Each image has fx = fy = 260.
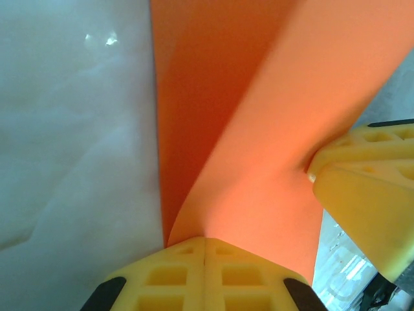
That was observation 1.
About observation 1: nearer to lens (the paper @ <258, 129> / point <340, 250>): paper @ <258, 129>
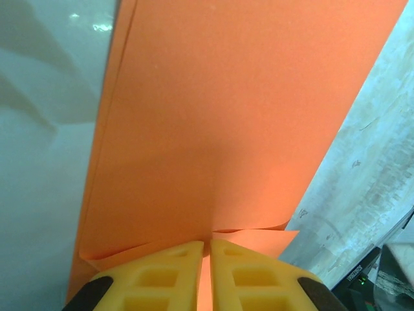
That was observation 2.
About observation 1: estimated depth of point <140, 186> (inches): 2.7
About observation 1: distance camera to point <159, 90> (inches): 2.4
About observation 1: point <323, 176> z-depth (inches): 3.3
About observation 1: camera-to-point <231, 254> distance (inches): 3.0
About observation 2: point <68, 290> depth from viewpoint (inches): 2.6
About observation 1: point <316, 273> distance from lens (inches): 7.0
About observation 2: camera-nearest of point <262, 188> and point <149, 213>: point <149, 213>
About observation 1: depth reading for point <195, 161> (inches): 2.9
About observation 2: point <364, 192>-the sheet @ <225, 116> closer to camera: sheet @ <225, 116>
